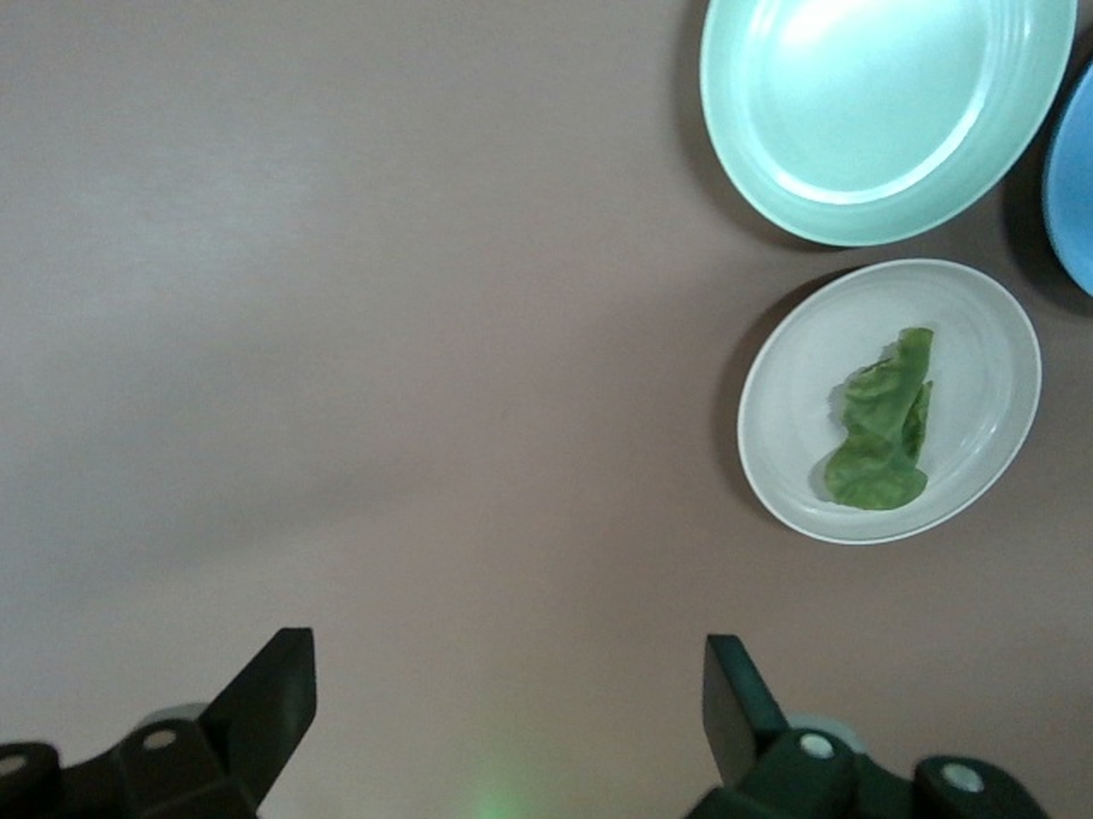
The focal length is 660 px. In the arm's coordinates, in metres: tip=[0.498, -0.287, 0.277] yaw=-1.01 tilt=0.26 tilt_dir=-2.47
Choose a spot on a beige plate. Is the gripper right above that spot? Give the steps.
Beige plate: at (974, 333)
Spot straight below the gripper: (522, 364)
Error right in the image ≈ 0.293 m
Error up in the image ≈ 0.015 m
Image right, in the arm's axes = (cos(yaw), sin(yaw)) = (cos(-1.01), sin(-1.01)) = (0.532, -0.847)
Image up, in the arm's axes = (-sin(yaw), cos(yaw)) = (0.847, 0.532)
Move = error right · image right + error up · image up = 0.293 · (0.532, -0.847) + 0.015 · (0.847, 0.532) = (0.169, -0.240) m
New position = tip + move = (0.498, -0.287) + (0.169, -0.240) = (0.667, -0.527) m
Length of the move = √(0.169² + (-0.240)²) = 0.294 m
Lined up (within 0.02 m)? 0.294 ≥ 0.02, so no
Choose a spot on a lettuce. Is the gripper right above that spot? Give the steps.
Lettuce: at (880, 434)
Spot straight below the gripper: (522, 364)
Error right in the image ≈ 0.225 m
Error up in the image ≈ -0.041 m
Image right, in the arm's axes = (cos(yaw), sin(yaw)) = (cos(-1.01), sin(-1.01)) = (0.532, -0.847)
Image up, in the arm's axes = (-sin(yaw), cos(yaw)) = (0.847, 0.532)
Move = error right · image right + error up · image up = 0.225 · (0.532, -0.847) + (-0.041) · (0.847, 0.532) = (0.085, -0.212) m
New position = tip + move = (0.498, -0.287) + (0.085, -0.212) = (0.583, -0.499) m
Length of the move = √(0.085² + (-0.212)²) = 0.228 m
Lined up (within 0.02 m)? 0.228 ≥ 0.02, so no
